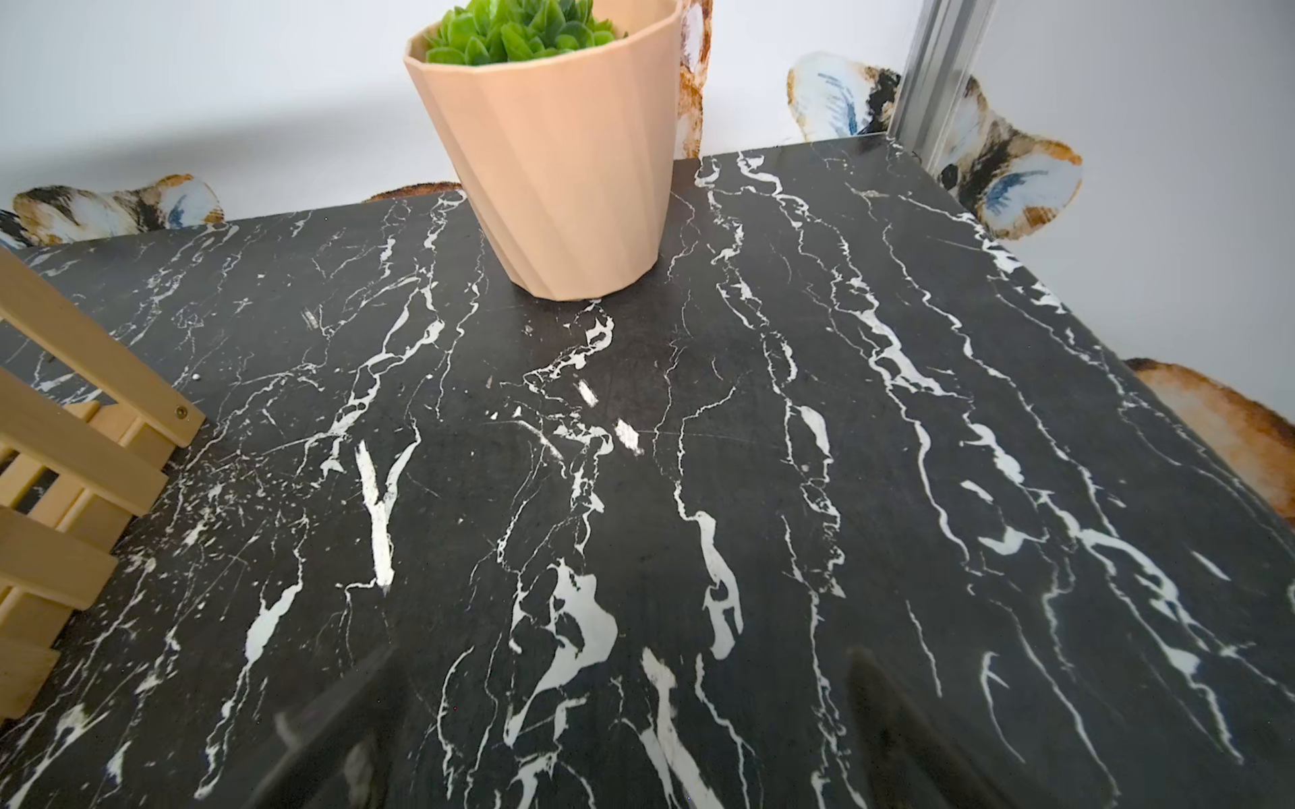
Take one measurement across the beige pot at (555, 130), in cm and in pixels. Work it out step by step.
Physical span ≈ 11.3 cm
Edge pixels: (548, 58), (590, 297)
Apparent span = √((590 − 548)² + (297 − 58)²) = 243 px
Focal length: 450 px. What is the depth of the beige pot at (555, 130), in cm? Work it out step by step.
Distance = focal length × physical span / apparent span = 450 × 11.3 / 243 = 20.9 cm
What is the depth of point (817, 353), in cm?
23.7
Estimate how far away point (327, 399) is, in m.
0.252
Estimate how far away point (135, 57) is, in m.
0.352
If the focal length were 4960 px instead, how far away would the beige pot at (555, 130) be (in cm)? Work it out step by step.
Distance = focal length × physical span / apparent span = 4960 × 11.3 / 243 = 230.7 cm
